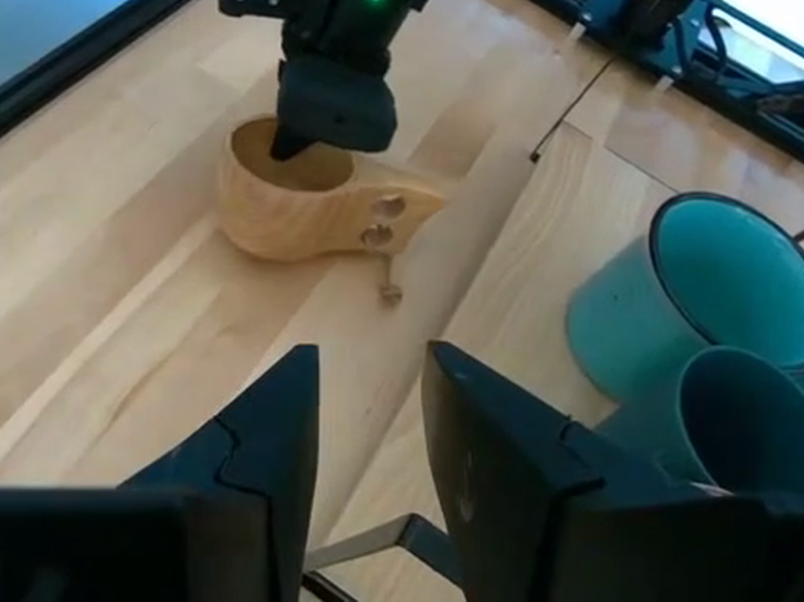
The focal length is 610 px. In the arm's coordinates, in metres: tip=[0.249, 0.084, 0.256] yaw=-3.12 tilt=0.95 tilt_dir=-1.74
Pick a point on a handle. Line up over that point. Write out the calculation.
Handle: at (391, 216)
Where the gripper would land: (215, 568)
Error right in the picture ≈ 0.096 m
Error up in the picture ≈ 0.217 m
Picture right, in the arm's axes = (cos(yaw), sin(yaw)) = (cos(-3.12), sin(-3.12)) = (-1.000, -0.022)
Picture up, in the arm's axes = (-sin(yaw), cos(yaw)) = (0.022, -1.000)
Move = error right * picture right + error up * picture up = 0.096 * (-1.000, -0.022) + 0.217 * (0.022, -1.000) = (-0.091, -0.219) m
New position = tip + move = (0.249, 0.084) + (-0.091, -0.219) = (0.158, -0.135) m
Distance to move = sqrt((-0.091)^2 + (-0.219)^2) = 0.237 m
Lined up before moving (within 0.02 m)? 0.237 >= 0.02, so no
